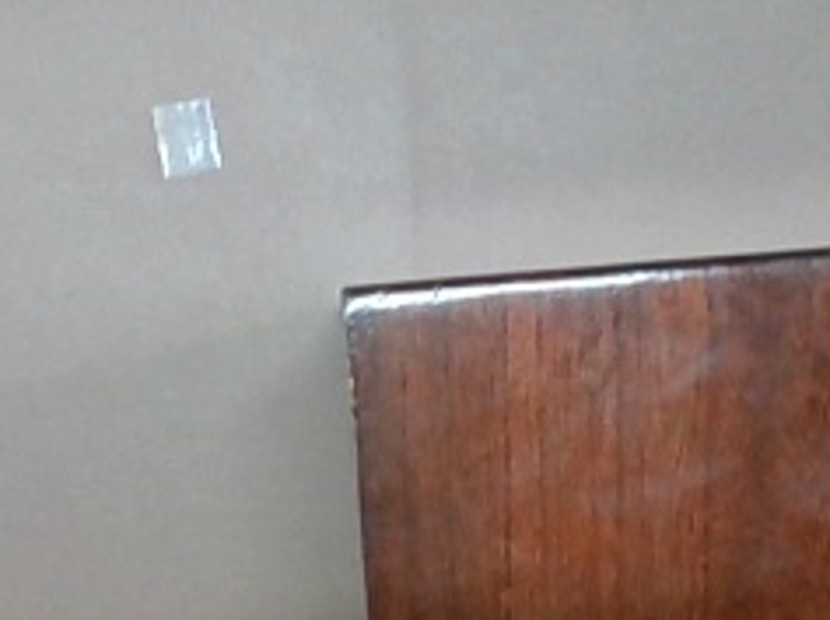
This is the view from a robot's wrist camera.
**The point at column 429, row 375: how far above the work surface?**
21.1 cm

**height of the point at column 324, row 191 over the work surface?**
0.0 cm

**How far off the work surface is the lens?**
57.5 cm

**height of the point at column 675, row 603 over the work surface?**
21.1 cm

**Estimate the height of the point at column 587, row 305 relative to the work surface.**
21.0 cm

